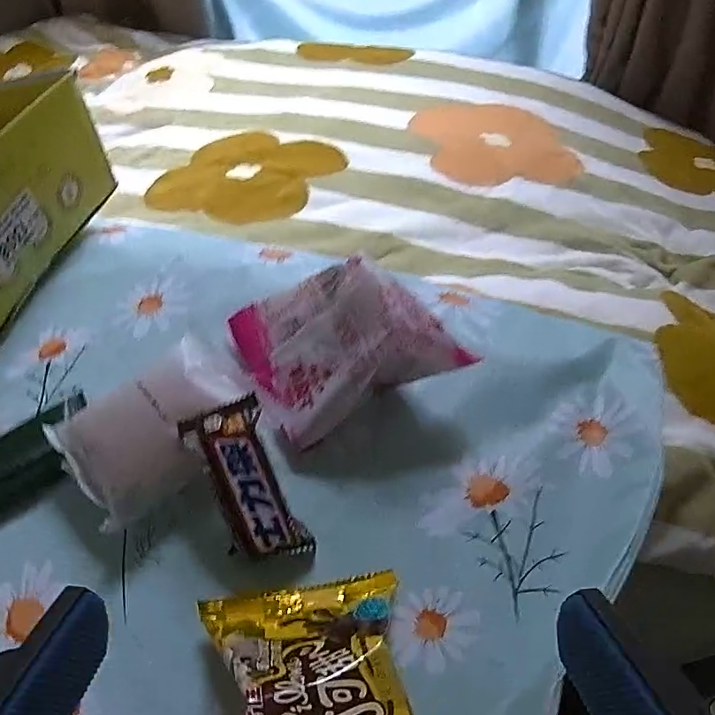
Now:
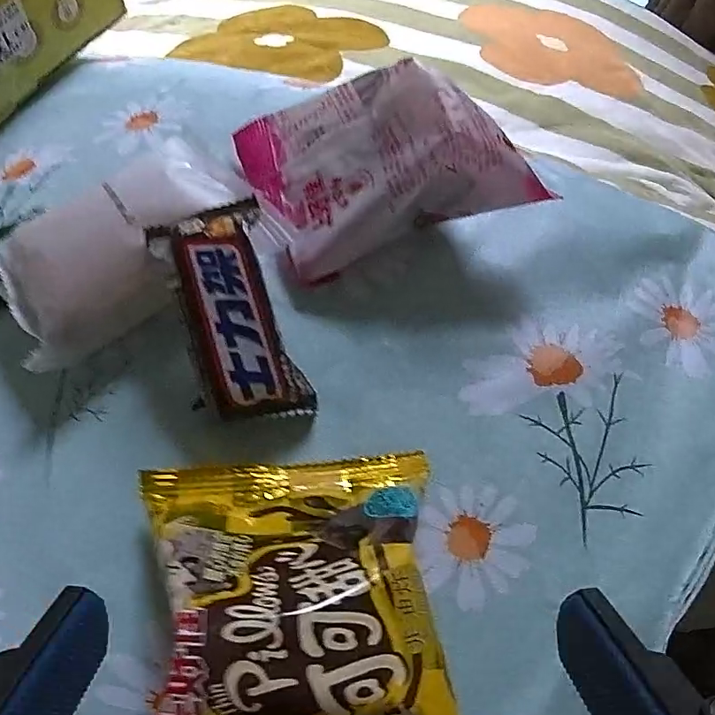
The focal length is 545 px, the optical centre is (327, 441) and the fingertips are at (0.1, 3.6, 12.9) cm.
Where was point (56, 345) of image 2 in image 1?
[121, 513]
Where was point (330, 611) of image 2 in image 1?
[334, 680]
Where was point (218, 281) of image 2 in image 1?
[238, 466]
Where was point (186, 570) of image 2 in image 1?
[245, 665]
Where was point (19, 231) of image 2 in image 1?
[75, 420]
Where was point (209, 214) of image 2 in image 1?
[225, 411]
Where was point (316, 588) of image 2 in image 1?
[325, 668]
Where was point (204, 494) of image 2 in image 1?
[245, 613]
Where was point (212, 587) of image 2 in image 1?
[263, 673]
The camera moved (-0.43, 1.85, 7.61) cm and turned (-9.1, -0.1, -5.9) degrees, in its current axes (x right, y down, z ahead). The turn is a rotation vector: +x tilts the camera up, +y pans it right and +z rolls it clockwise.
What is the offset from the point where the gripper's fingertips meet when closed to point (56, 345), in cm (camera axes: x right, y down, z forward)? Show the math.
In image 1: (121, 513)
Lens distortion: too large to triangulate
Depth ≈ 17.0 cm
Right of the camera ≈ -9.4 cm
Down from the camera ≈ -3.4 cm
From the fingertips = (right, down, depth) − fingertips = (-9.4, -3.4, 17.0) − (0.1, 3.6, 12.9) = (-9.5, -7.0, 4.1) cm
Would closing now pinch that exact spot? no
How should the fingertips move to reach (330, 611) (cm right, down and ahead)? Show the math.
In image 1: (334, 680)
Lens distortion: too large to triangulate
Depth ≈ 10.8 cm
Right of the camera = (x − centre x) × depth / focal length = (330 − 327) × 10.8 / 545 = 0.1 cm
Down from the camera = (y − centre y) × depth / focal length = (611 − 441) × 10.8 / 545 = 3.4 cm
From the fingertips = (right, down, depth) − fingertips = (0.1, 3.4, 10.8) − (0.1, 3.6, 12.9) = (0.0, -0.2, -2.1) cm
Would closing now pinch that exact spot? yes
